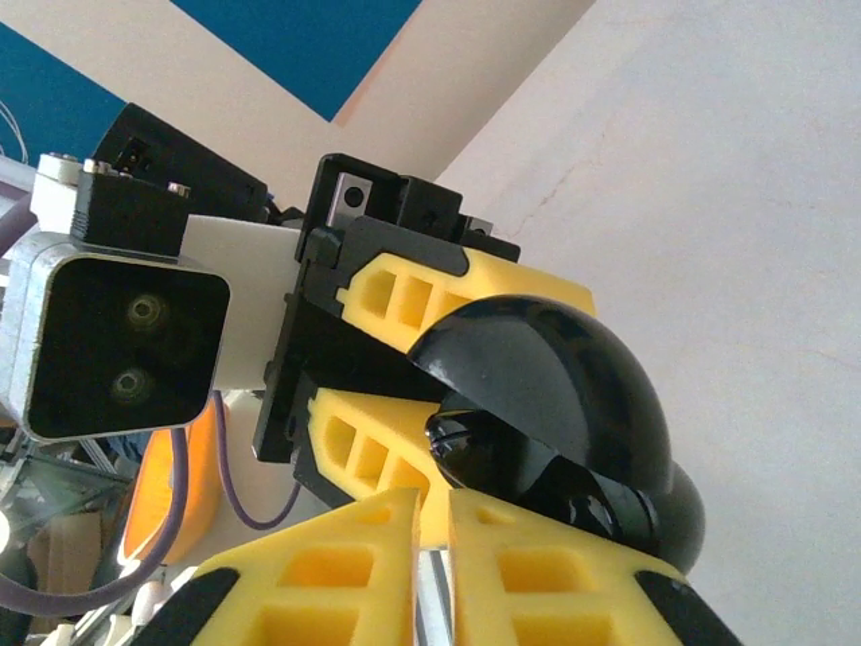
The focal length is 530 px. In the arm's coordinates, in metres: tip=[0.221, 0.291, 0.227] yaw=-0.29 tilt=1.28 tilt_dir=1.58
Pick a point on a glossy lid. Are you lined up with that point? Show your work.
Glossy lid: at (558, 370)
Going straight down, the gripper lands: below the image
Gap right in the image ≈ 0.038 m
Gap up in the image ≈ 0.004 m
Image right, in the arm's axes = (cos(yaw), sin(yaw)) = (cos(-0.29), sin(-0.29)) = (0.958, -0.286)
Image up, in the arm's axes = (-sin(yaw), cos(yaw)) = (0.286, 0.958)
Move = gap right · image right + gap up · image up = 0.038 · (0.958, -0.286) + 0.004 · (0.286, 0.958) = (0.038, -0.007) m
Goal = tip + move = (0.221, 0.291) + (0.038, -0.007) = (0.259, 0.284) m
Distance to move = √(0.038² + (-0.007)²) = 0.039 m
Lined up (within 0.02 m)? 0.039 ≥ 0.02, so no
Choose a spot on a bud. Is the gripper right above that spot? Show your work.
Bud: at (471, 444)
Going straight down, the gripper lands: below the image
Gap right in the image ≈ 0.014 m
Gap up in the image ≈ 0.007 m
Image right, in the arm's axes = (cos(yaw), sin(yaw)) = (cos(-0.29), sin(-0.29)) = (0.958, -0.286)
Image up, in the arm's axes = (-sin(yaw), cos(yaw)) = (0.286, 0.958)
Move = gap right · image right + gap up · image up = 0.014 · (0.958, -0.286) + 0.007 · (0.286, 0.958) = (0.015, 0.003) m
Goal = tip + move = (0.221, 0.291) + (0.015, 0.003) = (0.236, 0.294) m
Distance to move = √(0.015² + 0.003²) = 0.015 m
Lined up (within 0.02 m)? 0.015 < 0.02, so yes
